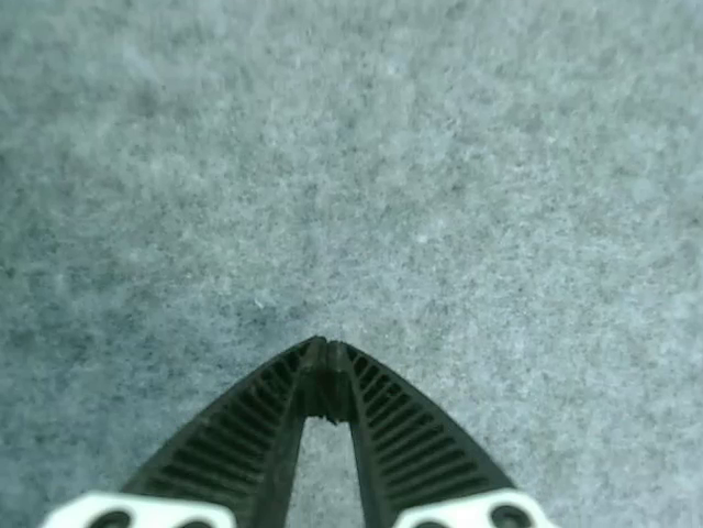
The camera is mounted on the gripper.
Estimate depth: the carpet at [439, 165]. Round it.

0.14 m.

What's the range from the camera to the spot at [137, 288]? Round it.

0.13 m.

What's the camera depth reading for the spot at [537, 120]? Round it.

0.15 m.

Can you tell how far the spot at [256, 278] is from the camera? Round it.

0.14 m.

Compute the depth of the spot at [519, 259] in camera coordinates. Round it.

0.15 m.

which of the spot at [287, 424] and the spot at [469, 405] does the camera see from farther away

The spot at [469, 405].

